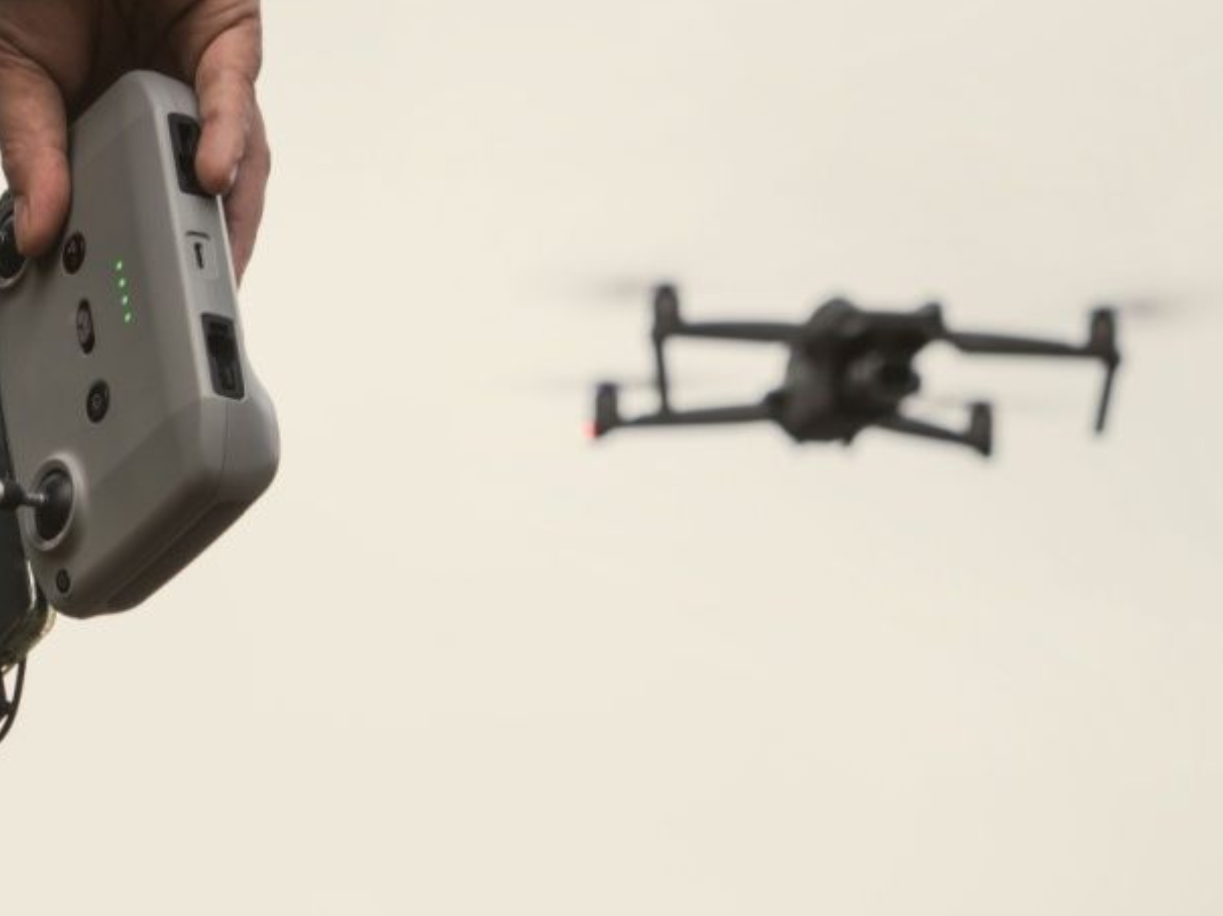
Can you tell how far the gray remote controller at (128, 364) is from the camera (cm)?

96 cm

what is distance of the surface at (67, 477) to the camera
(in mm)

984 mm

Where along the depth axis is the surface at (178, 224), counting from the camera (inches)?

37 in

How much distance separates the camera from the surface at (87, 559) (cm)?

97 cm

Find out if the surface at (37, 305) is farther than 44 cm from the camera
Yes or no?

yes

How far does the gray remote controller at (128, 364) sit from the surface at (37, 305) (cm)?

7 cm

